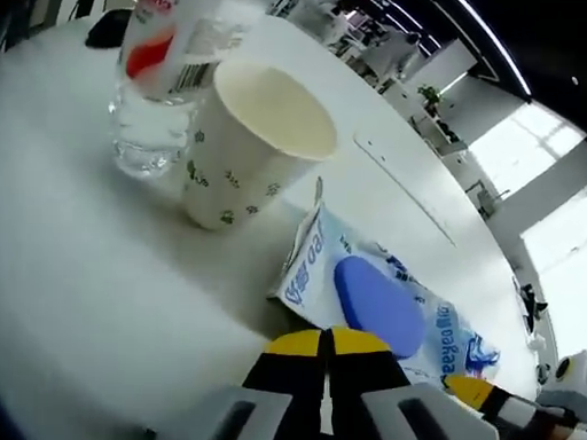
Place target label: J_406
Question: The blue oval lid at (375, 301) or the paper cup at (253, 147): which one is farther away from the camera?
Answer: The blue oval lid

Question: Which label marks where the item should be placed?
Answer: The item should be placed at J_406.

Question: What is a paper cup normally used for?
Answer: Holding drinks

Question: Give me the range from the camera to the spot at pixel (459, 306).
Answer: 11.1 inches

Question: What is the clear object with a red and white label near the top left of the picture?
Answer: It is a clear plastic bottle.

Question: Can you tell how far the spot at pixel (295, 259) is from the camera?
Answer: 5.6 inches

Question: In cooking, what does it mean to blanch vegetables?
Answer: Boil briefly, then cool quickly

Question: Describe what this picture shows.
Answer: A gripper with yellow-tipped fingers is over a white table holding a clear bottle, a paper cup, and a blue rounded object on a blue and white packet, with a bright room behind.

